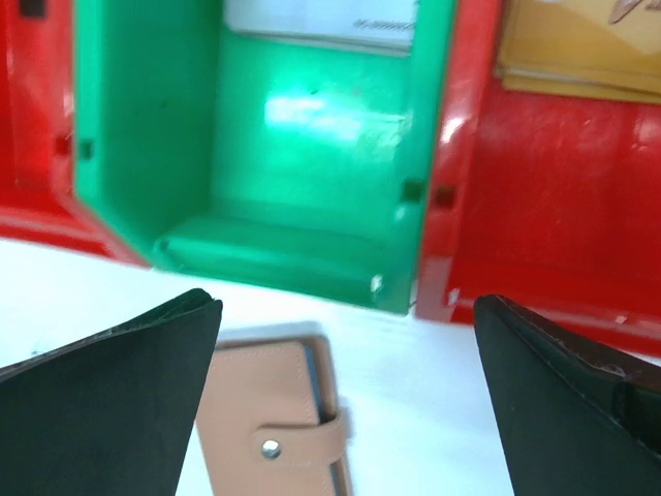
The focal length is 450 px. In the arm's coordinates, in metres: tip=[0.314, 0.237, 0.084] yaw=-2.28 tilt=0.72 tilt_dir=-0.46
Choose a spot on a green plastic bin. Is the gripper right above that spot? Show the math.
Green plastic bin: at (256, 140)
Spot straight below the gripper: (362, 278)
Offset right in the picture ~ -0.061 m
Offset up in the picture ~ 0.057 m
Picture right, in the arm's axes = (cos(yaw), sin(yaw)) = (cos(-2.28), sin(-2.28)) = (-0.651, -0.759)
Picture up, in the arm's axes = (-sin(yaw), cos(yaw)) = (0.759, -0.651)
Move = offset right * picture right + offset up * picture up = -0.061 * (-0.651, -0.759) + 0.057 * (0.759, -0.651) = (0.083, 0.009) m
New position = tip + move = (0.314, 0.237) + (0.083, 0.009) = (0.397, 0.246) m
Distance to move = sqrt(0.083**2 + 0.009**2) = 0.083 m
Lined up (within 0.02 m)? 0.083 >= 0.02, so no
